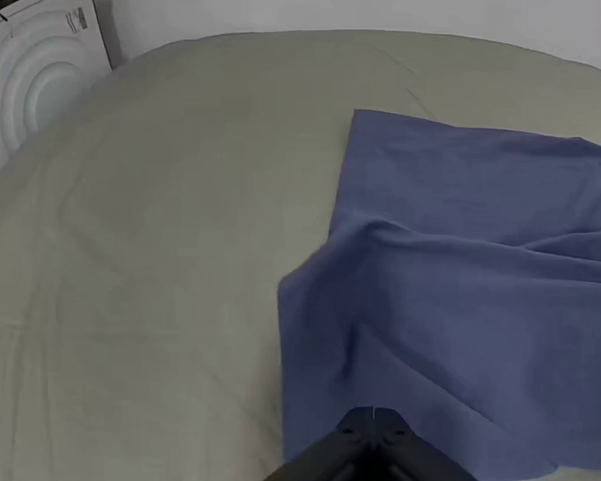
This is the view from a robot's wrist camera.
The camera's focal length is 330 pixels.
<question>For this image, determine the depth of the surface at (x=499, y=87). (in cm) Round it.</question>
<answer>That's 42 centimeters.</answer>
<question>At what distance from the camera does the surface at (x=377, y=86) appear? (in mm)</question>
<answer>430 millimeters from the camera.</answer>
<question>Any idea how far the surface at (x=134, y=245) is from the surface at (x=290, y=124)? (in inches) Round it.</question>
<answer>Roughly 8 inches.</answer>
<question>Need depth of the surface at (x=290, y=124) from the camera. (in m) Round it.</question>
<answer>I'd say 0.36 meters.</answer>
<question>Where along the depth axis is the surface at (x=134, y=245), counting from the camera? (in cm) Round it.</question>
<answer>26 centimeters.</answer>
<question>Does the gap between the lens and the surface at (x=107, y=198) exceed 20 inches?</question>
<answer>no</answer>
